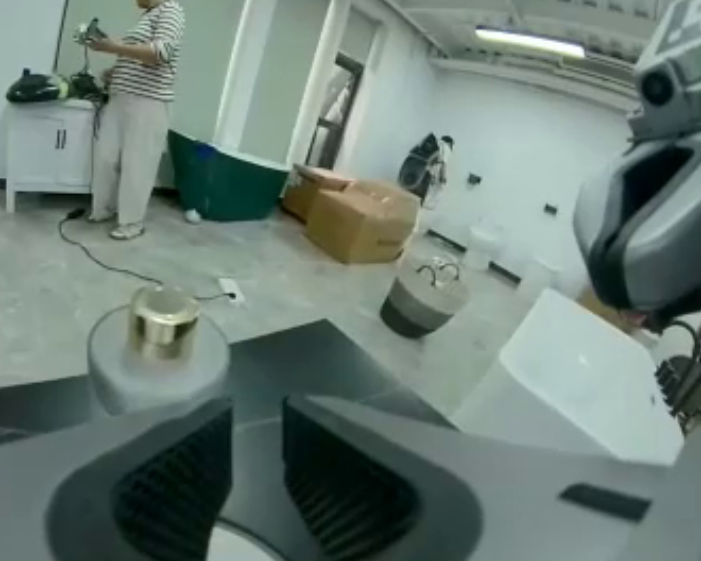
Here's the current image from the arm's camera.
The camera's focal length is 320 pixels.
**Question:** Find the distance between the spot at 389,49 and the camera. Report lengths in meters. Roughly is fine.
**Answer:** Looks like 3.61 m.

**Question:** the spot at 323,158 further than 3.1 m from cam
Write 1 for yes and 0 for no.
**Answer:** 1

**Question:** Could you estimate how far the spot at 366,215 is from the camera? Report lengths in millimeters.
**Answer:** That's 2503 mm.

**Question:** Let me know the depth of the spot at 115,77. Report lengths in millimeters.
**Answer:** It's roughly 1209 mm from the lens.

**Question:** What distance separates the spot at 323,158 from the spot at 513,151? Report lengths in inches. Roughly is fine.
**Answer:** The distance is about 103 in.

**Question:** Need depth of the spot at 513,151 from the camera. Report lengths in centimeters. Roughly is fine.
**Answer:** Close to 420 cm.

